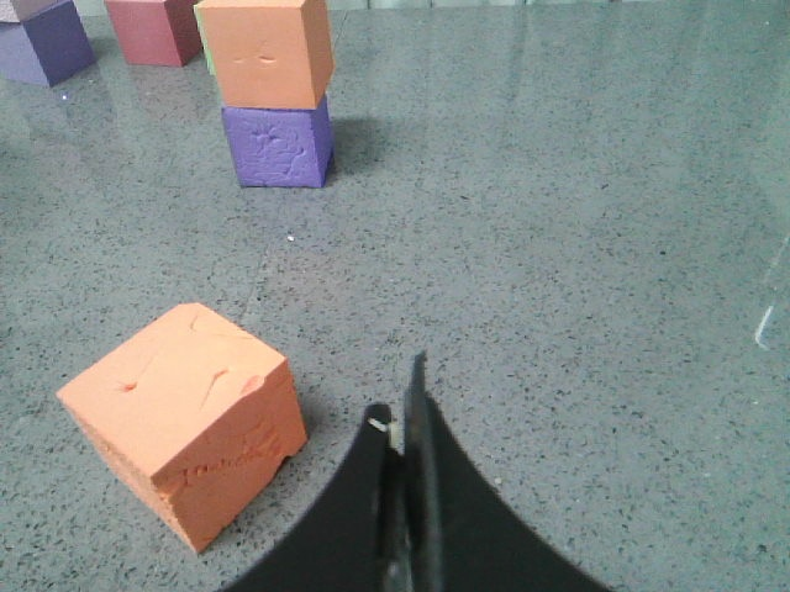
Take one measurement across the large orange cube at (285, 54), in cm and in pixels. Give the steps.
Actual size ≈ 7.5 cm
Edge pixels: (211, 54), (331, 54)
Size in the image = 331 - 211 = 120 px
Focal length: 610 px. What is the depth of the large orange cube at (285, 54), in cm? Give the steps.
Distance = focal length × actual size / size in the image = 610 × 7.5 / 120 = 38.1 cm
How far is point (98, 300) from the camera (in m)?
0.352
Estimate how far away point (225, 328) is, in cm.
24.9
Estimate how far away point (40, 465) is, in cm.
27.5
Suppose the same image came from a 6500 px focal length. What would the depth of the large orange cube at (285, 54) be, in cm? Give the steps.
Distance = focal length × actual size / size in the image = 6500 × 7.5 / 120 = 406.2 cm
